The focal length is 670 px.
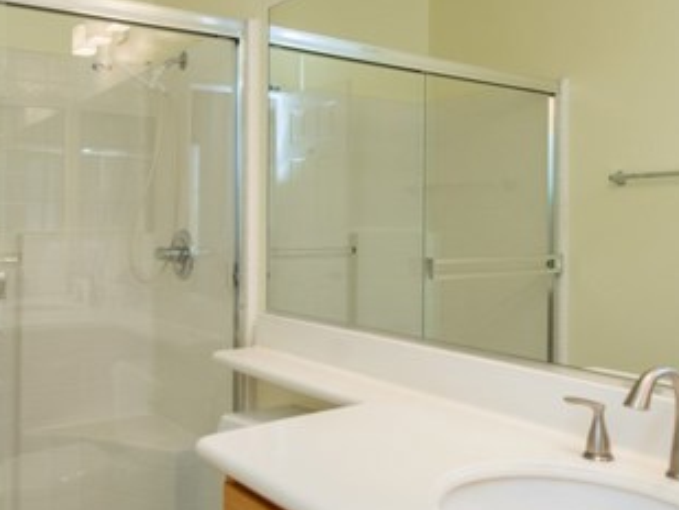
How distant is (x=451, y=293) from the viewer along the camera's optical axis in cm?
153

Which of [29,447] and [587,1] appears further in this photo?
[29,447]

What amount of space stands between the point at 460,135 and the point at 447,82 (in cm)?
13

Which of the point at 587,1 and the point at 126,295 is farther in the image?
the point at 126,295

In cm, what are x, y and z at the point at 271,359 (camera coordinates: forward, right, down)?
(193, -19, 29)

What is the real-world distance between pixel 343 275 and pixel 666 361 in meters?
0.93

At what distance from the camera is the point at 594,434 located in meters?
1.07

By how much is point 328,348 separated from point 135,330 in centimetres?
81

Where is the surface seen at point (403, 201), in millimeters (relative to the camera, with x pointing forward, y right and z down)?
(1737, 164, -143)

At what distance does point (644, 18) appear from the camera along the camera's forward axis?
3.75 feet

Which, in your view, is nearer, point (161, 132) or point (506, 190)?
point (506, 190)

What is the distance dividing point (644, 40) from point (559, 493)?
0.76 m

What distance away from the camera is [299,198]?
2.04 metres

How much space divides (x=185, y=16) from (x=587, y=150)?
4.49ft

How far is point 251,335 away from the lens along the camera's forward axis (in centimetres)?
218

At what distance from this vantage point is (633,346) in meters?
1.18

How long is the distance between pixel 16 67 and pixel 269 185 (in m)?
0.83

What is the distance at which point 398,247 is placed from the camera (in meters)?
1.74

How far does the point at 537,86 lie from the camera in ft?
4.34

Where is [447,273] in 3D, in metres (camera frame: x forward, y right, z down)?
(1.57, 0.25, 0.04)

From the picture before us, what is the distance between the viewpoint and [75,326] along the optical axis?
7.20 feet
